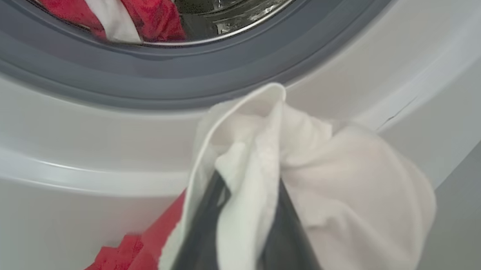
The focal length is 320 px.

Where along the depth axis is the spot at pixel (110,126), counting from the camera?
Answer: About 23.4 centimeters.
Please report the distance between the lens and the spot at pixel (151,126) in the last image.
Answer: The camera is 23.9 centimeters from the spot at pixel (151,126) in the last image.
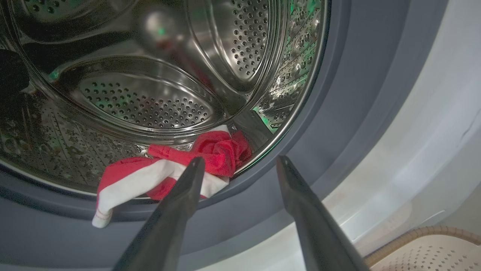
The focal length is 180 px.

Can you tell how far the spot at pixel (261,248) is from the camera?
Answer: The spot at pixel (261,248) sits about 17.0 centimeters away.
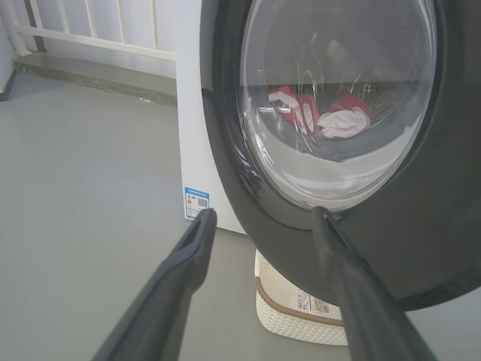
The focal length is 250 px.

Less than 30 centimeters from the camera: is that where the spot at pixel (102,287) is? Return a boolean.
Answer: False
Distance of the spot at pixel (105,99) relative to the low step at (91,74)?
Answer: It's about 13.5 centimeters.
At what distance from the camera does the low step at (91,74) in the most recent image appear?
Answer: Approximately 123.3 centimeters.
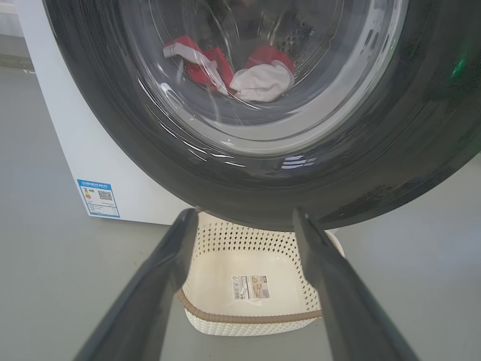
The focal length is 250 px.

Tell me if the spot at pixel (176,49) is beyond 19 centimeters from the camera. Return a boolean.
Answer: True
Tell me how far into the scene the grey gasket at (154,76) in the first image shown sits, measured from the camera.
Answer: It's roughly 24.0 centimeters from the lens.
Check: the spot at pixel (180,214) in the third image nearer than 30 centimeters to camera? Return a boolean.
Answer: False
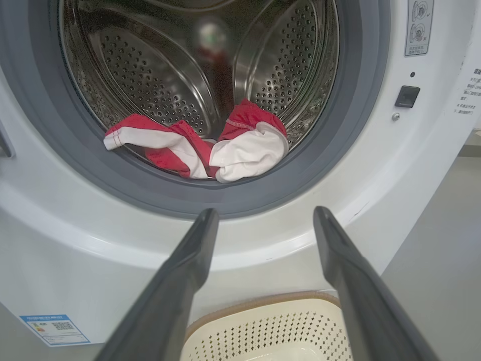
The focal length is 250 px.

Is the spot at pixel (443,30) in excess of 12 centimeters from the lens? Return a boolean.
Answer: True
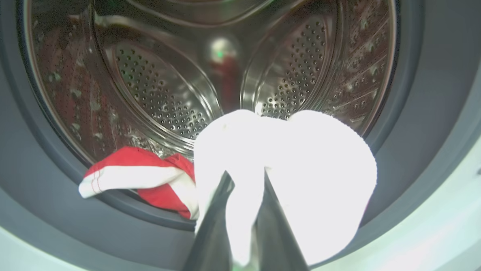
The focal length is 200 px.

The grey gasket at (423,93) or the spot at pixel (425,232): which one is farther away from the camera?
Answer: The farther one is the spot at pixel (425,232).
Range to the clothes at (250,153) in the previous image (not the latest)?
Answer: Around 33.8 centimeters.
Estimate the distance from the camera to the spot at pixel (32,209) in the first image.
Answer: The depth is 26.9 centimeters.
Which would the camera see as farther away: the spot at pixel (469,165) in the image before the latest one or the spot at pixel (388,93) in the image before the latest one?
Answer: The spot at pixel (469,165) in the image before the latest one is further.
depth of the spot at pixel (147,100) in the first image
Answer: Roughly 22.7 centimeters.
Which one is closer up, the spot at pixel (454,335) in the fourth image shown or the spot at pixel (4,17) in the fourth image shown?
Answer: The spot at pixel (454,335) in the fourth image shown, I think.
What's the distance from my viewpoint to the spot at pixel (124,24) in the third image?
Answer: 108.3 centimeters or so.
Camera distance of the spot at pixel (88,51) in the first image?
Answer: It's roughly 23.7 centimeters from the lens.
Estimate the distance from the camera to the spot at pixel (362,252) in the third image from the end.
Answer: The spot at pixel (362,252) in the third image from the end sits about 63.2 centimeters away.
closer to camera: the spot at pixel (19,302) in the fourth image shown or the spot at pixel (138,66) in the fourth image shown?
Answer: The nearer one is the spot at pixel (138,66) in the fourth image shown.
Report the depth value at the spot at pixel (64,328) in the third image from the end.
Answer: Roughly 42.8 centimeters from the viewpoint.
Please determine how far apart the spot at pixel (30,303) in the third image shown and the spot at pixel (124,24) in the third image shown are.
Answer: Roughly 109.7 centimeters in a straight line.
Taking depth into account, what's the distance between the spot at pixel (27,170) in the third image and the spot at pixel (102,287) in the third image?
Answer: Around 53.2 centimeters, point to point.
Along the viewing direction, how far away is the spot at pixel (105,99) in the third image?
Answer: I'd say 126.3 centimeters.
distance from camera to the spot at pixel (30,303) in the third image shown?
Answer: Estimated at 52.2 centimeters.
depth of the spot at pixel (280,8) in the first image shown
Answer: It's roughly 23.8 centimeters from the lens.
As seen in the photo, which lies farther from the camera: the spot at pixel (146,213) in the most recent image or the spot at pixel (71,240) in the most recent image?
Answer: The spot at pixel (146,213) in the most recent image is the more distant one.
